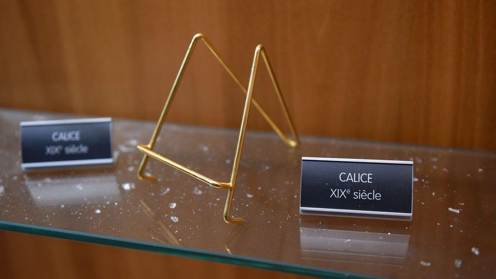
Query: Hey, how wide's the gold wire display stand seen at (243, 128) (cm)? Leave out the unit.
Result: 9.0
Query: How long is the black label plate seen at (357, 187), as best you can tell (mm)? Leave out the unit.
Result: 70
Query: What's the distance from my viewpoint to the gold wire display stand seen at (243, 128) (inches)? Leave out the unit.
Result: 18.0
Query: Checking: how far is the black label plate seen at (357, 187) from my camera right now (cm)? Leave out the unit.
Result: 45.7
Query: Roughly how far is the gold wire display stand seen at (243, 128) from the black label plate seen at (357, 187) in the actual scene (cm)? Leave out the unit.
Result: 8.0
